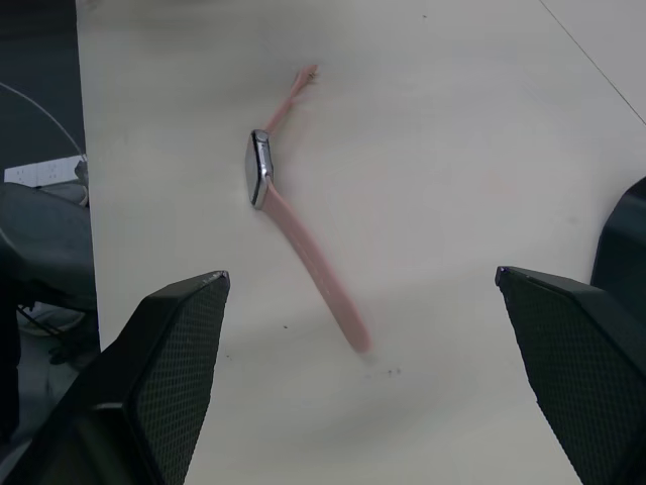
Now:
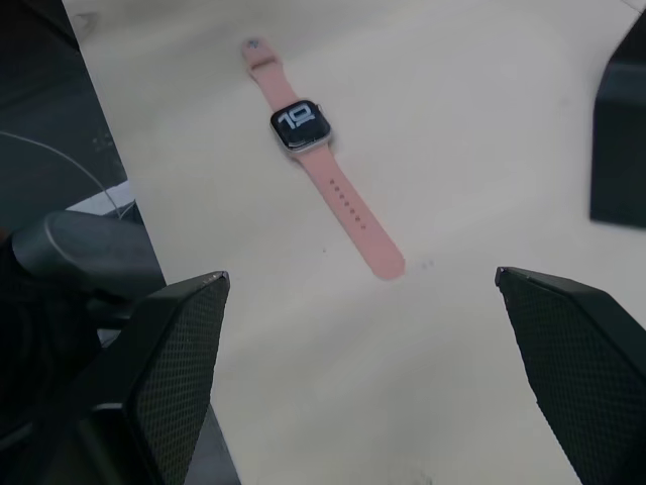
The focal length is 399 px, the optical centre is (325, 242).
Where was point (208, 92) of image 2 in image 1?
[200, 107]
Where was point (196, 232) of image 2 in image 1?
[150, 265]
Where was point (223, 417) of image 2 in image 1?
out of view
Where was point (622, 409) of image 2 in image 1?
on the gripper
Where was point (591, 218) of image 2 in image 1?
hidden
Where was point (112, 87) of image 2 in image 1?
[96, 75]
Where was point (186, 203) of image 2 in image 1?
[147, 228]
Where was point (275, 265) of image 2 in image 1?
[229, 323]
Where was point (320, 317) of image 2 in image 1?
[266, 395]
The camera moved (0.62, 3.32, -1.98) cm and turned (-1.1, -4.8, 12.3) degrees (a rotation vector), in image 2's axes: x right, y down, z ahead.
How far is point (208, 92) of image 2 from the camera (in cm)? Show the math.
In image 1: (200, 107)
Lens distortion: small
Without the rotation = (200, 107) rotated by (1.1, 4.8, -12.3) degrees = (209, 128)
Shift in y = 128 − 92 = 36 px
Pixels from centre = 128 − 242 = -114 px
Depth = (focal length × move down − pixels from centre × move ahead) ÷ shift = (399 × 3.32 − (-114) × (-1.98)) ÷ 36 = (1324.68 − 225.72) ÷ 36 = 1098.96 ÷ 36 = 30.5 cm
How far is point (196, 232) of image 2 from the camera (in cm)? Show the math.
In image 1: (150, 265)
Lens distortion: small
Without the rotation = (150, 265) rotated by (1.1, 4.8, -12.3) degrees = (196, 289)
Shift in y = 289 − 232 = 57 px
Pixels from centre = 289 − 242 = 47 px
Depth = (focal length × move down − pixels from centre × move ahead) ÷ shift = (399 × 3.32 − 47 × (-1.98)) ÷ 57 = (1324.68 − (-93.06)) ÷ 57 = 1417.74 ÷ 57 = 24.9 cm
